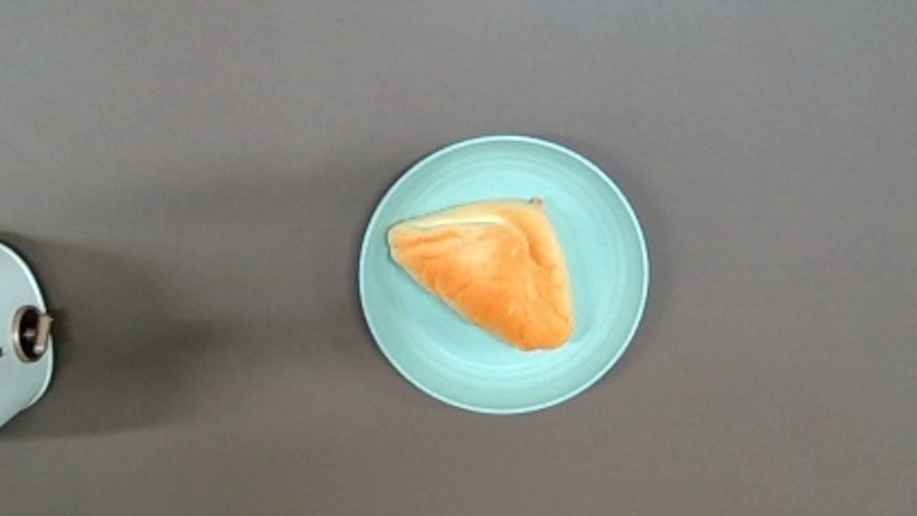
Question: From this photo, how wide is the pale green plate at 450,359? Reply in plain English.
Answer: Close to 20.0 cm.

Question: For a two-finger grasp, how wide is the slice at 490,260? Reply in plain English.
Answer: About 9.8 cm.

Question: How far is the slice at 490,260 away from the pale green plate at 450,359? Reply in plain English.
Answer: Around 9.0 cm, point to point.

